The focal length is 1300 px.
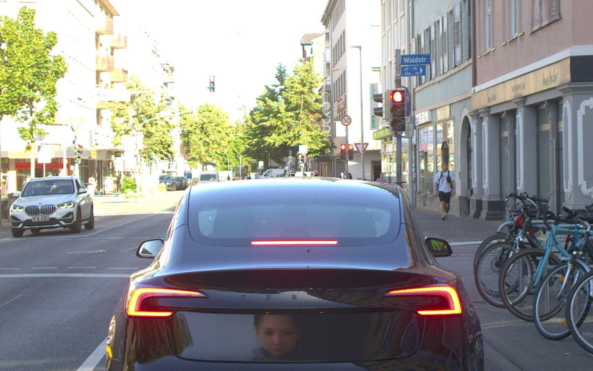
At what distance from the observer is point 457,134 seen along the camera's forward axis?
4668 cm

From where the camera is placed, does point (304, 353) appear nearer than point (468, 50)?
Yes

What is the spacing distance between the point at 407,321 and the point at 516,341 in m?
5.91

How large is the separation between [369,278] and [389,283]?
89mm

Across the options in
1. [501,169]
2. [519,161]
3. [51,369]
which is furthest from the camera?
[501,169]

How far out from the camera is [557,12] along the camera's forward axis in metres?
29.6

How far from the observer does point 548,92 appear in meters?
30.8

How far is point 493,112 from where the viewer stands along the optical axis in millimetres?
38182

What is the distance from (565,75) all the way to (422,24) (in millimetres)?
28003

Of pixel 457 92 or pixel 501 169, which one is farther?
pixel 457 92

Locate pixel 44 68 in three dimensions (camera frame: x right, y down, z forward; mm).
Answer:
(-10051, -4642, 51850)

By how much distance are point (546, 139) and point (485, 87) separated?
7.38 meters

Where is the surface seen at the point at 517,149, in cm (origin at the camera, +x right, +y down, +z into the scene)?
(634, -103, 3726)

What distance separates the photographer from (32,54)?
44440 mm

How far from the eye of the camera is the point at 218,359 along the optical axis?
5.68m

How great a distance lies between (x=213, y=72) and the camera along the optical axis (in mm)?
64642

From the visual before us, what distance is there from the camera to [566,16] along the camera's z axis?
2880 cm

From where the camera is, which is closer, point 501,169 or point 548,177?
point 548,177

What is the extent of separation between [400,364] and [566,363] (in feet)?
15.0

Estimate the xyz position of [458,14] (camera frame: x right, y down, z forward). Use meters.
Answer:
(5.61, -5.89, 45.17)

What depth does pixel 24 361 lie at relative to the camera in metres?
10.4

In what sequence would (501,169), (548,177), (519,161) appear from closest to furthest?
(548,177), (519,161), (501,169)

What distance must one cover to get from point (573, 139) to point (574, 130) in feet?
7.80
